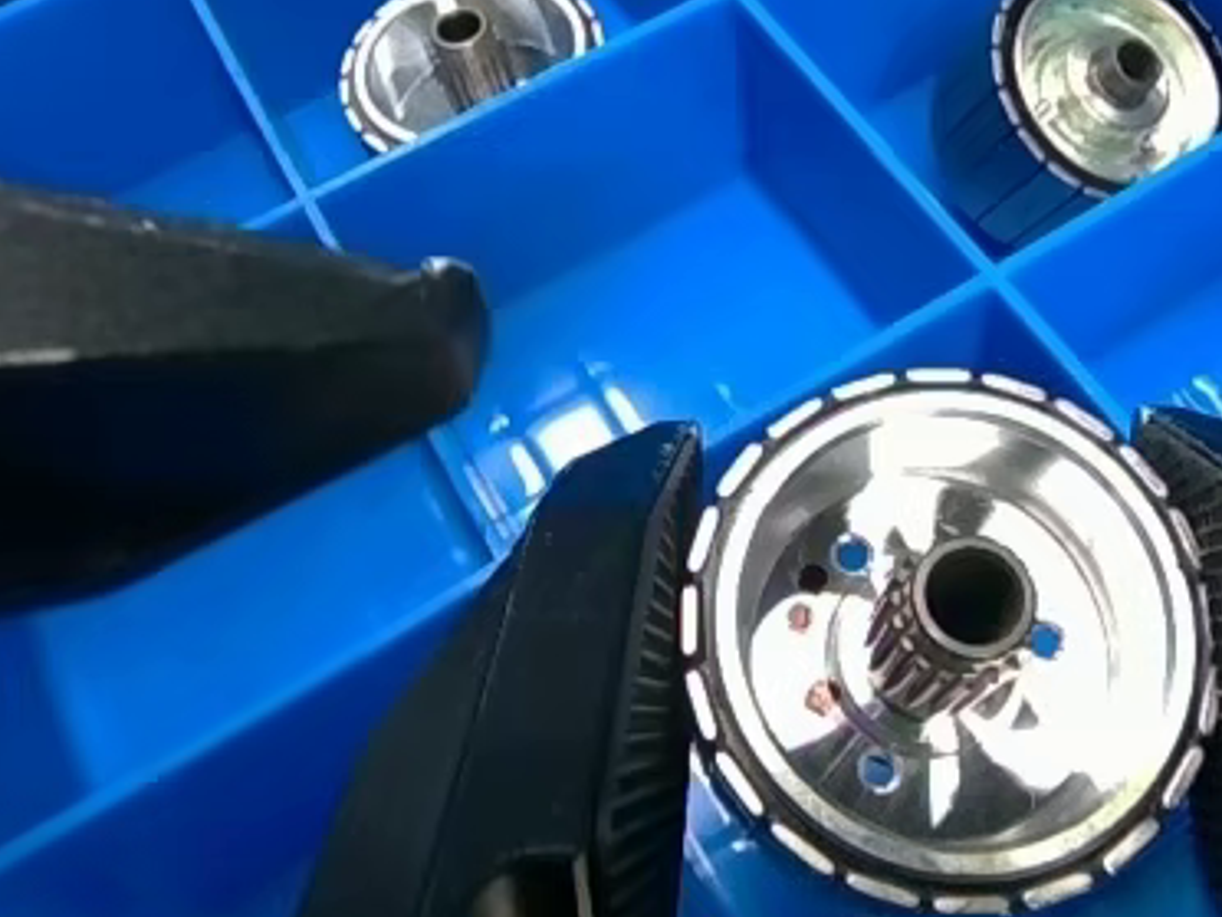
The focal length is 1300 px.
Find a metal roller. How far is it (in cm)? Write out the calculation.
Position in the image: (944, 645)
Endpoints: (911, 373), (978, 912)
Apparent span = √((978 - 911)² + (912 - 373)²) = 543 px
Actual span ≈ 3.5 cm
Distance from the camera = focal length × actual span / apparent span = 1300 × 3.5 / 543 = 8.4 cm
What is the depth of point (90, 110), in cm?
17.3
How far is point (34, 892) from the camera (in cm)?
11.2
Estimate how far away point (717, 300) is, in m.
0.178
